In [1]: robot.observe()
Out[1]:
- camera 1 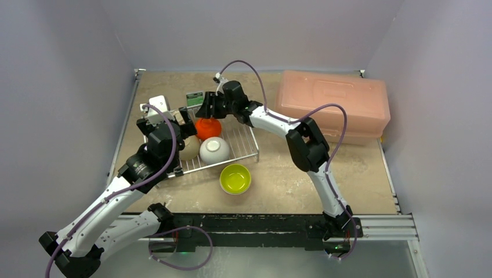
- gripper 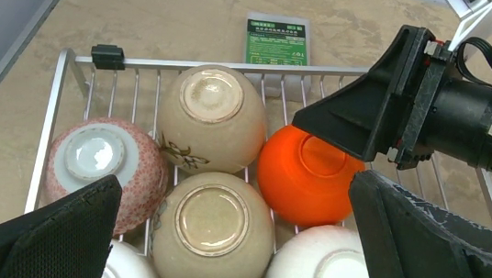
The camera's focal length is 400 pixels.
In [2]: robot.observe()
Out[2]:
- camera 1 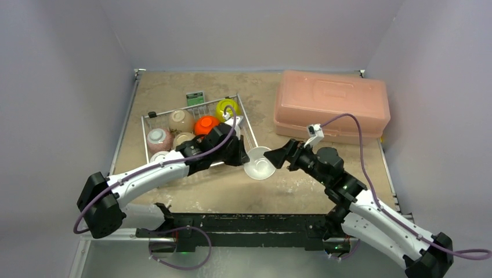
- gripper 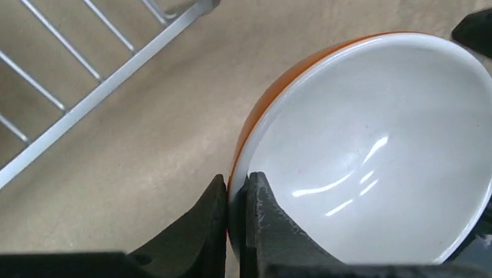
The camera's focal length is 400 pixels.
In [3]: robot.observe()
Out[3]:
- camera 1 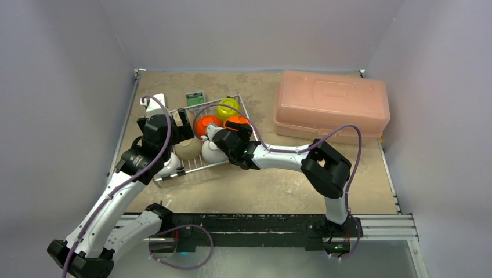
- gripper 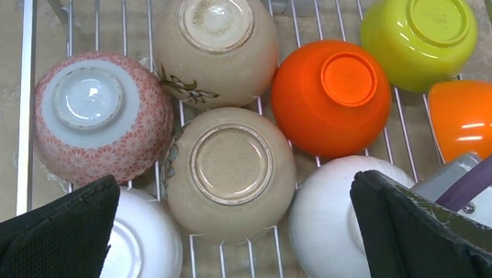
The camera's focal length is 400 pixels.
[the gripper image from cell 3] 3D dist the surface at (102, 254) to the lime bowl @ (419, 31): 31.2 cm
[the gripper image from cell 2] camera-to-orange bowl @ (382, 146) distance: 17.4 cm
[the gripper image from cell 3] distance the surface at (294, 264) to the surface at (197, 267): 9.0 cm
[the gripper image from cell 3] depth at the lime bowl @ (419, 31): 33.5 cm
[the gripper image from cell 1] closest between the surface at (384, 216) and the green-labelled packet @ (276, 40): the surface at (384, 216)
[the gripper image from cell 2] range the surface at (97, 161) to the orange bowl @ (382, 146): 17.9 cm
